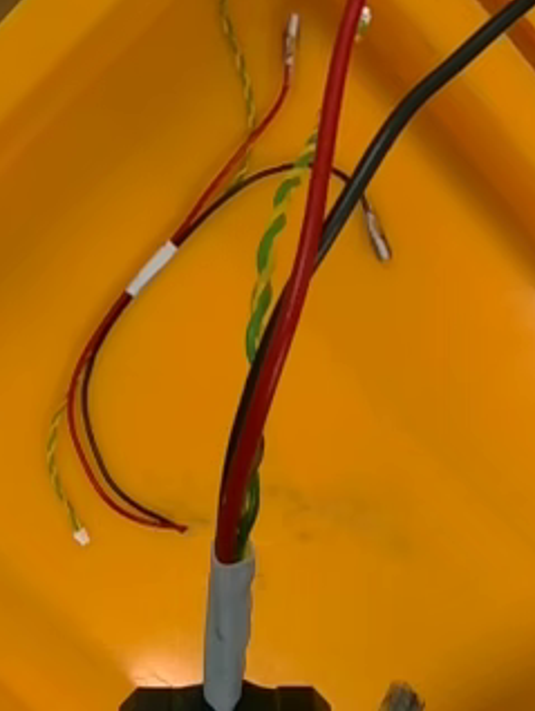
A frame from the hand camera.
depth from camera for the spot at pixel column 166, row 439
Approx. 32.0 cm
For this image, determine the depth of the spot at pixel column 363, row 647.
Approx. 35.3 cm
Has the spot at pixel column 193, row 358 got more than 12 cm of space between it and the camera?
Yes
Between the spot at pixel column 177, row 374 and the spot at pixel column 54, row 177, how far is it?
Approx. 8.0 cm
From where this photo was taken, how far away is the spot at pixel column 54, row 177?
Approx. 28.8 cm
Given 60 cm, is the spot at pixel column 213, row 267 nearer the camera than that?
Yes
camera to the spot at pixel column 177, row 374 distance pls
Approx. 31.2 cm
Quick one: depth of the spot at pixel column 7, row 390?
Approx. 31.3 cm
